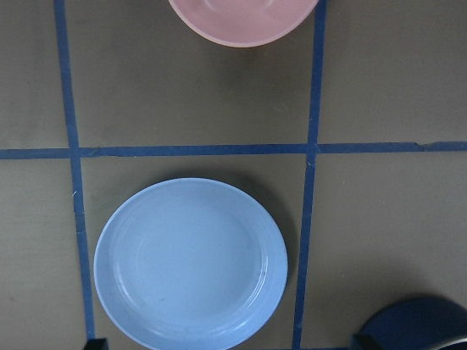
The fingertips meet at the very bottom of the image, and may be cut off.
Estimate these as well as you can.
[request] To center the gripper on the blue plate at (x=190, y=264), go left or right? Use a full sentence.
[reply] To bring the tool in line with the blue plate, nudge it left.
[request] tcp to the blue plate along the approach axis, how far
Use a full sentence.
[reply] The forward distance from the fingertips along the gripper's pointing direction to the blue plate is 10.5 inches.
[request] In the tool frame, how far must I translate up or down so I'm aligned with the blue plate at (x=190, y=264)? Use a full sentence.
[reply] The TCP, moving up or down in gripper coordinates to center on the blue plate at (x=190, y=264), needs to go 1.5 inches down.
